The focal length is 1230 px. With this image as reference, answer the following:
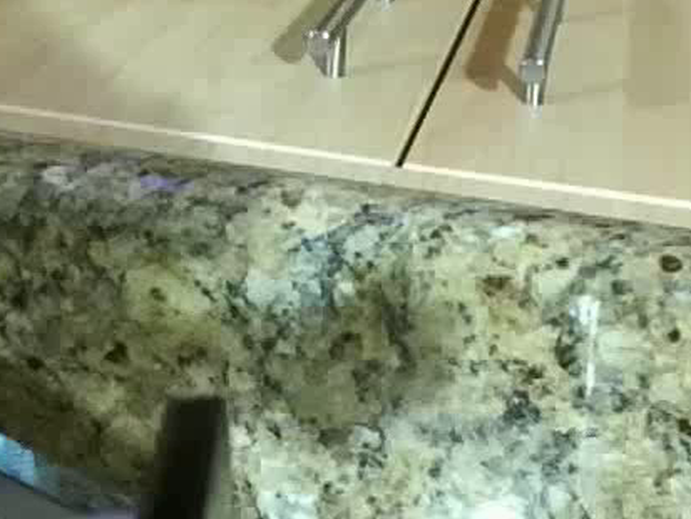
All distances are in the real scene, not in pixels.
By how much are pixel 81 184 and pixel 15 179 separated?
0.022 m

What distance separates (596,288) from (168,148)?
0.191 m

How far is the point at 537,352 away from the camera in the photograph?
1.246 ft

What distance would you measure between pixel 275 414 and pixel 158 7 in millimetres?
314

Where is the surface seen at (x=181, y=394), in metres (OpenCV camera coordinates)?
(-0.056, 0.046, 0.416)

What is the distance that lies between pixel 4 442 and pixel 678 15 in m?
0.457

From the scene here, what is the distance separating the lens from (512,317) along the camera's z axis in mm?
376

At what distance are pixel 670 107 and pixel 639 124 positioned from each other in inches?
1.12

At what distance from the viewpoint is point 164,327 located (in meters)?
0.405

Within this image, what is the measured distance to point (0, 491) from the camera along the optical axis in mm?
403

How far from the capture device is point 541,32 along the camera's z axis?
55.8 cm

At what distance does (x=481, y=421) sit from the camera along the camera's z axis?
39.6 cm

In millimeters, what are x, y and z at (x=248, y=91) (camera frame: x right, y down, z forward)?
(-43, -75, 552)

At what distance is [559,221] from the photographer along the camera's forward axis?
0.377 m

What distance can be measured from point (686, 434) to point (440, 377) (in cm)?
7.9

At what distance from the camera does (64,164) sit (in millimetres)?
397

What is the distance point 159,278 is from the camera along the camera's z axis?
0.397 meters

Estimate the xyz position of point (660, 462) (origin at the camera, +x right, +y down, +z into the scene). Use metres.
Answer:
(0.100, 0.065, 0.389)
